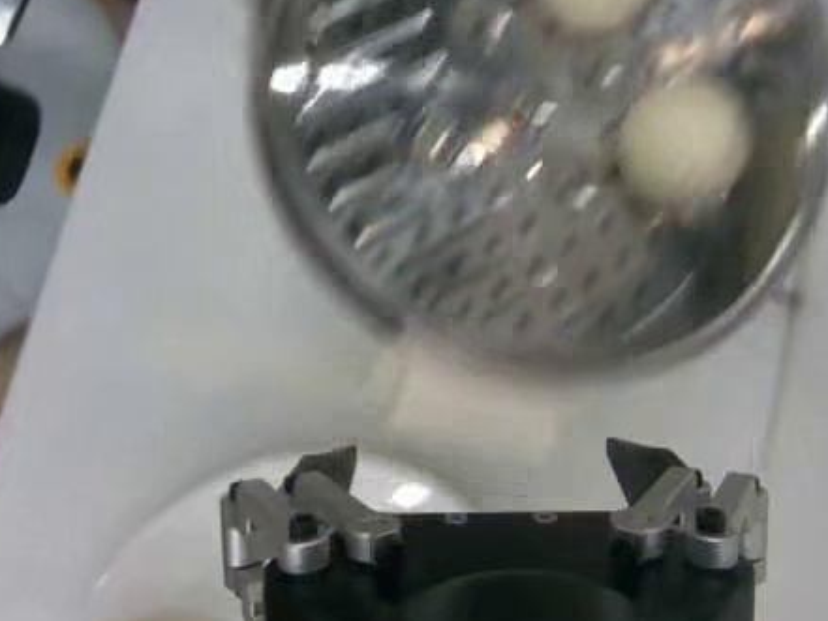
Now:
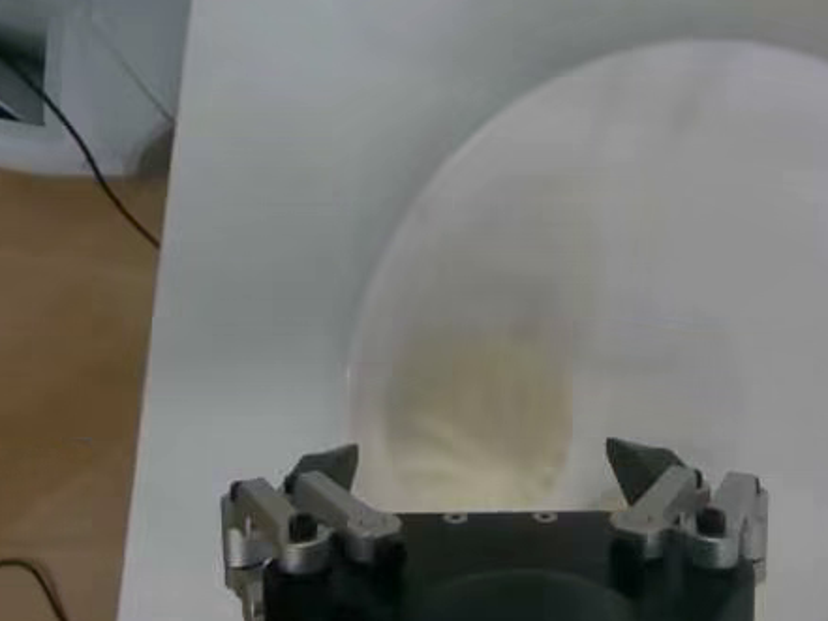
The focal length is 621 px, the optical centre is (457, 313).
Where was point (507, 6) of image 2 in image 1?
[211, 410]
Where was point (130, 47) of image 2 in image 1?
[2, 258]
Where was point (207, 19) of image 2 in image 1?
[10, 410]
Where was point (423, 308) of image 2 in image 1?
[123, 605]
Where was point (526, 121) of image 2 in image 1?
[203, 493]
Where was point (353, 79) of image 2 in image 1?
[103, 451]
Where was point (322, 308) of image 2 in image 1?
[57, 597]
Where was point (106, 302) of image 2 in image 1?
out of view
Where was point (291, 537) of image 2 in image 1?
on the gripper
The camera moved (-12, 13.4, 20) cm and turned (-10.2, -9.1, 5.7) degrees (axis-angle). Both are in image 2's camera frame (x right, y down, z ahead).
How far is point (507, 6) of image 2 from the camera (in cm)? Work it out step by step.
Same point in image 1: (211, 410)
Lens distortion: small
Without the rotation = (211, 410) rotated by (10.2, 9.1, -5.7) degrees = (327, 314)
Disparity in y = 314 − 6 = 308 px
Pixels from centre = 314 − 313 = 1 px
Depth = (focal length × move down − pixels from centre × move ahead) ÷ disparity = (621 × 13.4 − 1 × 20) ÷ 308 = (8321.4 − 20) ÷ 308 = 8301.4 ÷ 308 = 27.0 cm
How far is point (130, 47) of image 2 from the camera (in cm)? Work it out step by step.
Same point in image 1: (2, 258)
Lens distortion: small
Without the rotation = (2, 258) rotated by (10.2, 9.1, -5.7) degrees = (122, 193)
Disparity in y = 193 − 47 = 146 px
Pixels from centre = 193 − 313 = -120 px
Depth = (focal length × move down − pixels from centre × move ahead) ÷ disparity = (621 × 13.4 − (-120) × 20) ÷ 146 = (8321.4 − (-2400)) ÷ 146 = 10721.4 ÷ 146 = 73.4 cm
